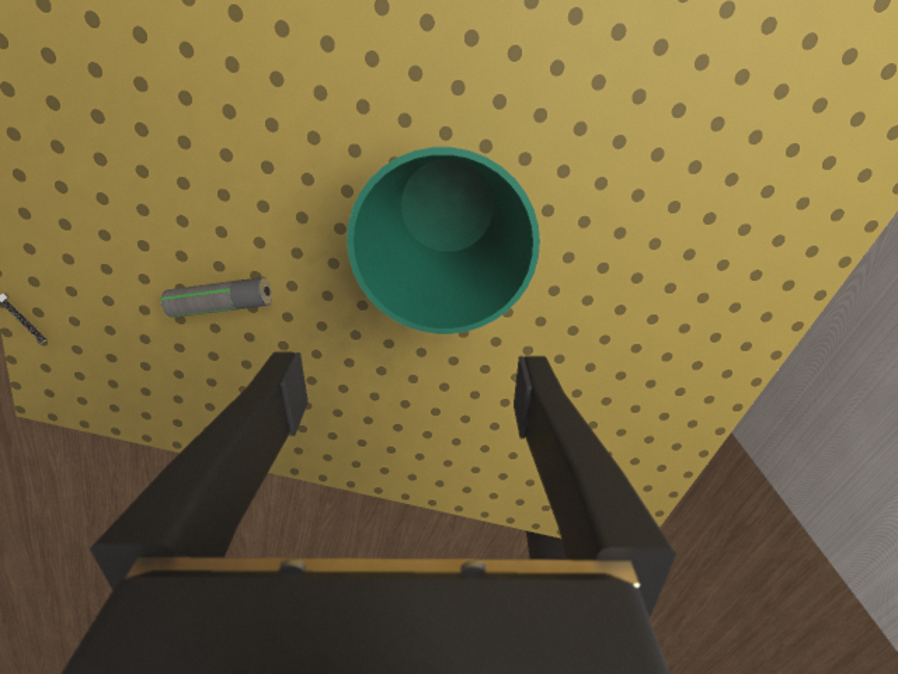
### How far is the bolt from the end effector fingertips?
316 mm.

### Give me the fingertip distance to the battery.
188 mm.

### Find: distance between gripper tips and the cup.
144 mm.

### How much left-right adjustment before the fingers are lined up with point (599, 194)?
Right by 103 mm.

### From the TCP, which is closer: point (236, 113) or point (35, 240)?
Point (236, 113).

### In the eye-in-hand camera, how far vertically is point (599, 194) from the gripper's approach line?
Up by 28 mm.

